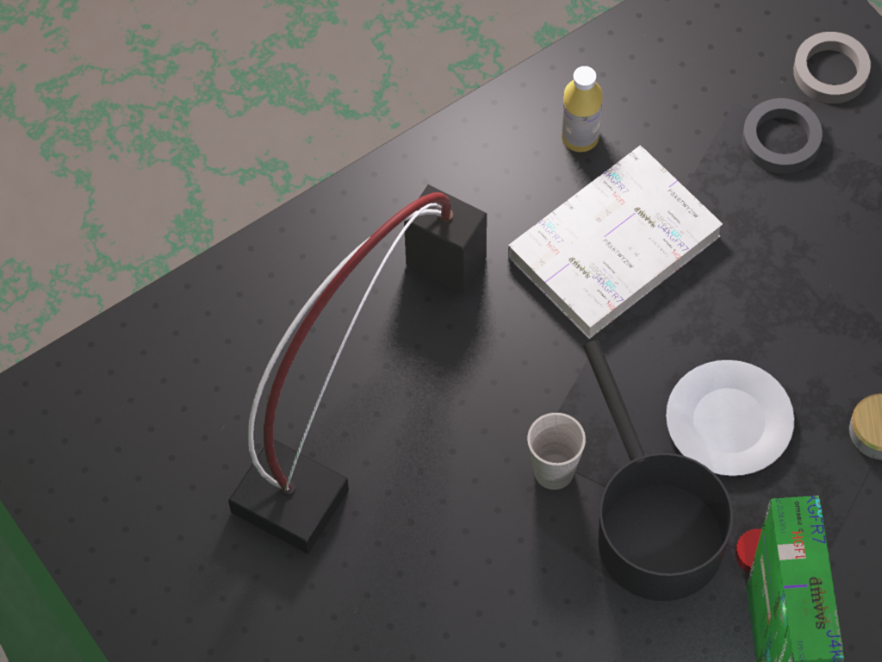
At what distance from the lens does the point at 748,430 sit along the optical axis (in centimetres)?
332.0

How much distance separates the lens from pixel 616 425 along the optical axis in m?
3.225

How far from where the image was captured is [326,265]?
3448mm

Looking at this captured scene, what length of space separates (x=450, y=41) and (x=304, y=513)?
169.4cm

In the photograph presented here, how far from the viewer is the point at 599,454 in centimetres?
331.1

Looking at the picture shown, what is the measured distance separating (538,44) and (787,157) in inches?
50.93

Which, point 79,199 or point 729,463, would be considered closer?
point 729,463

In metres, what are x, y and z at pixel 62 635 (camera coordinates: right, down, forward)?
(-0.416, 0.335, 2.730)

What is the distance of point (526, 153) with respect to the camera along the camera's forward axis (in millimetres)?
3528

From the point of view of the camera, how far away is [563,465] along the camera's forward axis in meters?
3.197

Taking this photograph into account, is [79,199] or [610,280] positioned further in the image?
[79,199]

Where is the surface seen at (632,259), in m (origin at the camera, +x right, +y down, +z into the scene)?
(0.263, -0.097, 3.406)

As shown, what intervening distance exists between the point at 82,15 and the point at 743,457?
77.79 inches

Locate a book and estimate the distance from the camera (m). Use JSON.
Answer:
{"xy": [614, 241], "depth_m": 3.419}

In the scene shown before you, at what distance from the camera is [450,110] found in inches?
140.22

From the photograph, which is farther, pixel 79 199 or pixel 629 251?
pixel 79 199

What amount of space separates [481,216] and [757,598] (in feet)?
2.078

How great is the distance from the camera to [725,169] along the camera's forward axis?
3511 mm
